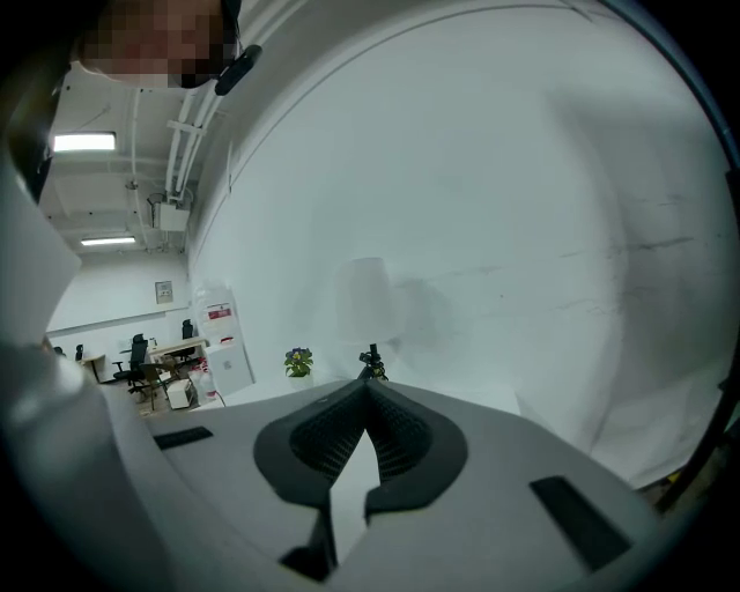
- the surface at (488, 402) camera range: 325 mm
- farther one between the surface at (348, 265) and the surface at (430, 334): the surface at (430, 334)
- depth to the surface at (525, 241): 298 mm
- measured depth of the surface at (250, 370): 1199 mm
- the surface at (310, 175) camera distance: 621 mm
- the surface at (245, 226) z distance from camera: 990 mm
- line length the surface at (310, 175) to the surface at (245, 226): 696 mm
